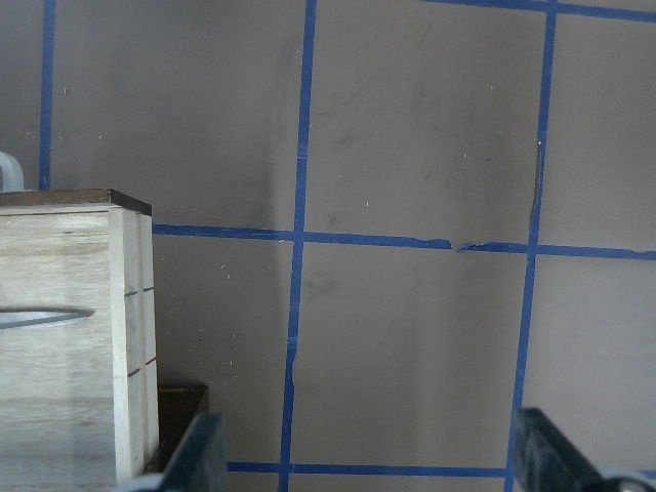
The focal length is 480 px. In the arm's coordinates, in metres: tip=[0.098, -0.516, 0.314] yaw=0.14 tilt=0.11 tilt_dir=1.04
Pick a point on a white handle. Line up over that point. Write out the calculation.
White handle: at (12, 173)
Going straight down, the gripper lands at: (324, 299)
Error right in the image ≈ -0.211 m
Error up in the image ≈ 0.108 m
Image right, in the arm's axes = (cos(yaw), sin(yaw)) = (cos(0.14), sin(0.14)) = (0.990, 0.140)
Image up, in the arm's axes = (-sin(yaw), cos(yaw)) = (-0.140, 0.990)
Move = error right × image right + error up × image up = -0.211 × (0.990, 0.140) + 0.108 × (-0.140, 0.990) = (-0.224, 0.077) m
New position = tip + move = (0.098, -0.516) + (-0.224, 0.077) = (-0.126, -0.439) m
Length of the move = √((-0.224)² + 0.077²) = 0.237 m
Already lined up (within 0.02 m)? 0.237 ≥ 0.02, so no
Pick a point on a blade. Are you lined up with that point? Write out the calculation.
Blade: at (31, 318)
Going straight down, the gripper lands at: (324, 299)
Error right in the image ≈ -0.217 m
Error up in the image ≈ 0.006 m, after correcting for the viewing angle (in raw pixels, the point is below the landing spot)
Image right, in the arm's axes = (cos(yaw), sin(yaw)) = (cos(0.14), sin(0.14)) = (0.990, 0.140)
Image up, in the arm's axes = (-sin(yaw), cos(yaw)) = (-0.140, 0.990)
Move = error right × image right + error up × image up = -0.217 × (0.990, 0.140) + 0.006 × (-0.140, 0.990) = (-0.216, -0.024) m
New position = tip + move = (0.098, -0.516) + (-0.216, -0.024) = (-0.118, -0.540) m
Length of the move = √((-0.216)² + (-0.024)²) = 0.217 m
Lined up (within 0.02 m)? 0.217 ≥ 0.02, so no
